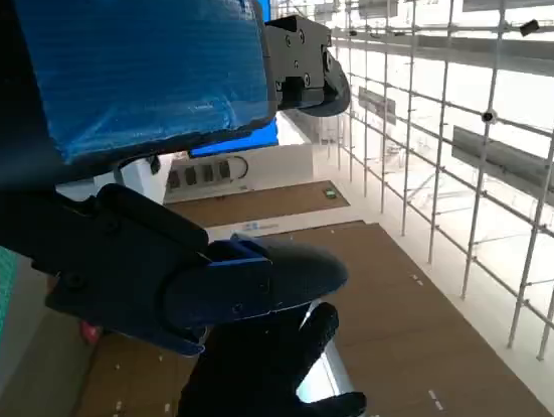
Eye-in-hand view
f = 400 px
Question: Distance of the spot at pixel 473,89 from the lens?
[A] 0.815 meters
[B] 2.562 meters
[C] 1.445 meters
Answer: [B] 2.562 meters

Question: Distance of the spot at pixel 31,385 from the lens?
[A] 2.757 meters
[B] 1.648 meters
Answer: [B] 1.648 meters

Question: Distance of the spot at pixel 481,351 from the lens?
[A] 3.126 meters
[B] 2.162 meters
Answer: [B] 2.162 meters

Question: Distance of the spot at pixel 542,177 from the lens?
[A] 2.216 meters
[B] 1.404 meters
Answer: [A] 2.216 meters

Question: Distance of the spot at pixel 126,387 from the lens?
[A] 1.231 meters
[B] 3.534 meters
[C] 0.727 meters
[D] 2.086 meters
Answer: [D] 2.086 meters

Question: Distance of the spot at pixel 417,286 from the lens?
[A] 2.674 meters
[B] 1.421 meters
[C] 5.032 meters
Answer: [A] 2.674 meters

